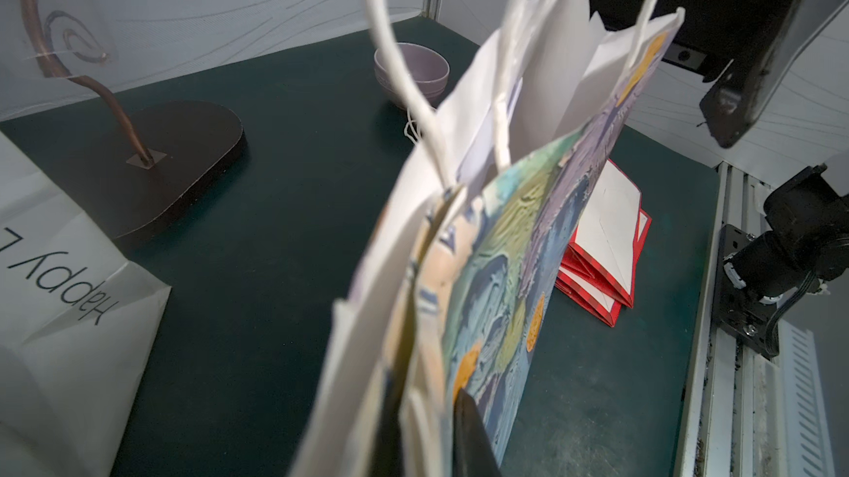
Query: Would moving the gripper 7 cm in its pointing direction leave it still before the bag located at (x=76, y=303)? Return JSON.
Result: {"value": true}
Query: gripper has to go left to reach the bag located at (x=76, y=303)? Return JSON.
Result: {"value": true}
